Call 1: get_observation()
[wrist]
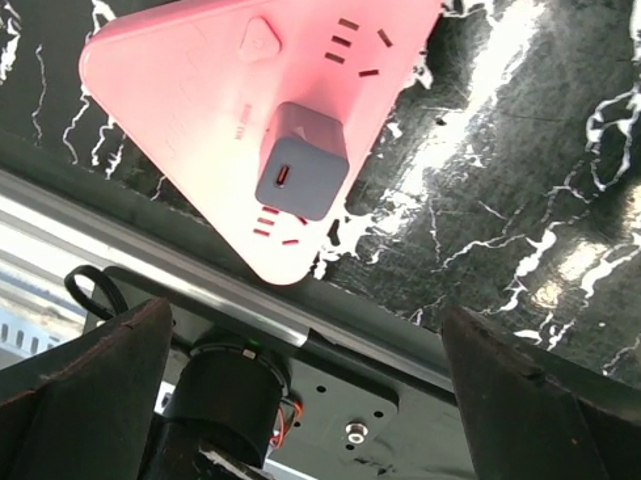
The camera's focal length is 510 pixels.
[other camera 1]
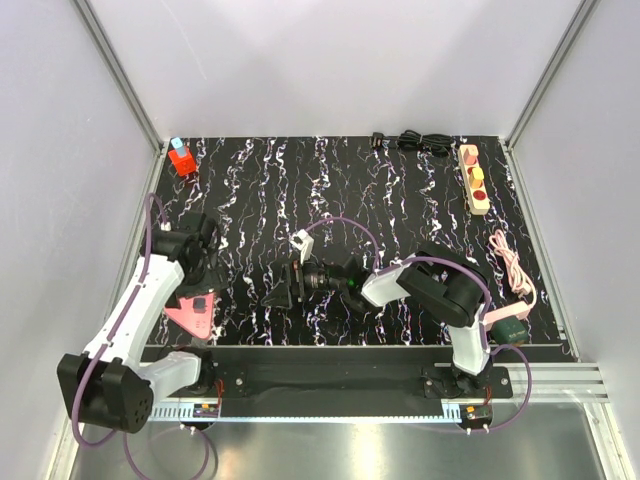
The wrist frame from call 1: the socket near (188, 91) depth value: 192 mm
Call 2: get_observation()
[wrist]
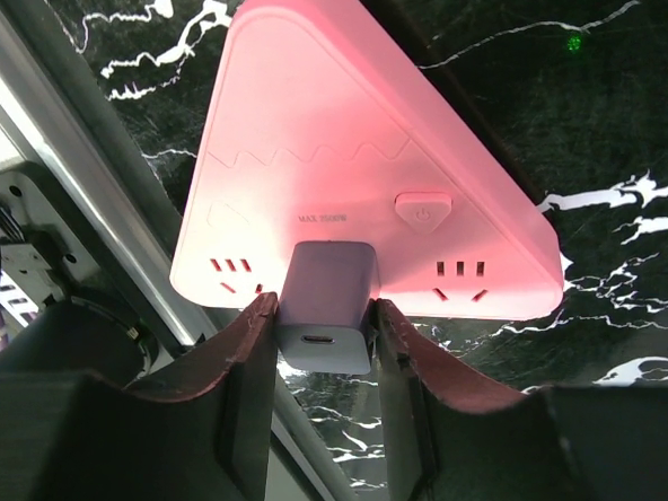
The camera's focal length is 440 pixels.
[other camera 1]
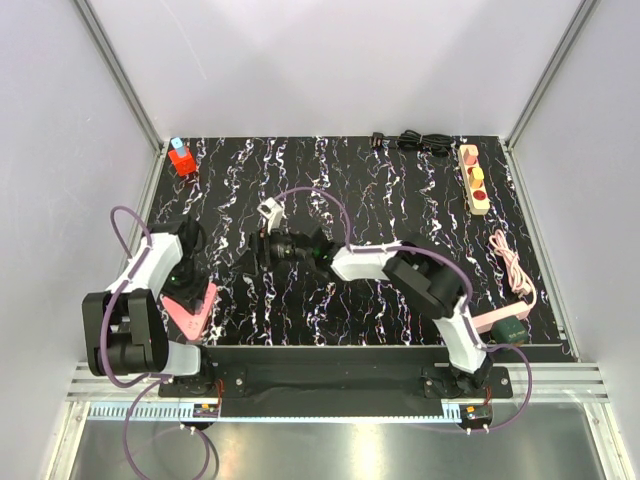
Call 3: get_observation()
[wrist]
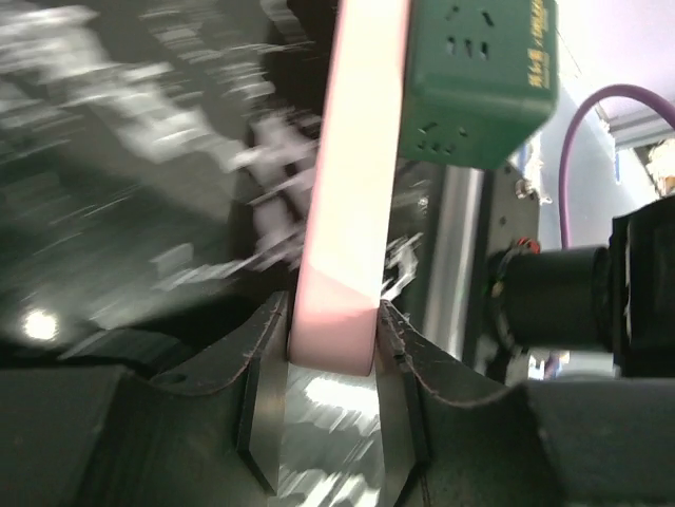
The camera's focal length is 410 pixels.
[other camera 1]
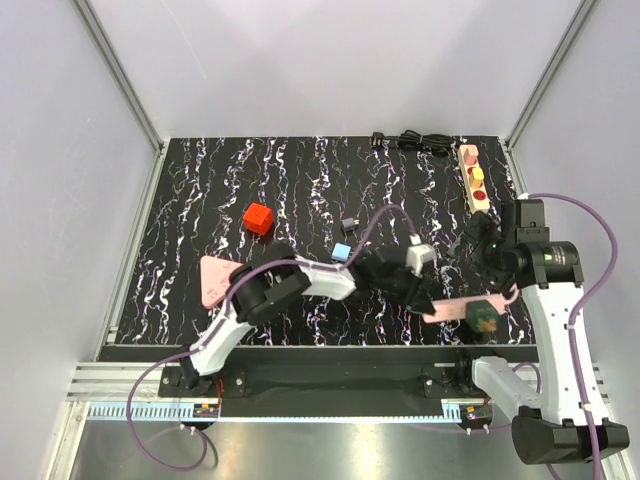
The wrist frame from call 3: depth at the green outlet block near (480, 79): 144 mm
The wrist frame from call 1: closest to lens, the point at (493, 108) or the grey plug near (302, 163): The grey plug near (302, 163)
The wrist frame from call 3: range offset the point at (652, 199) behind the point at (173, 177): 493 mm
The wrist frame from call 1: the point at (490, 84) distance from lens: 218 mm
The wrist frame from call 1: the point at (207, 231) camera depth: 291 mm
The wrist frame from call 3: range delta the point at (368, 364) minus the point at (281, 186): -40 mm
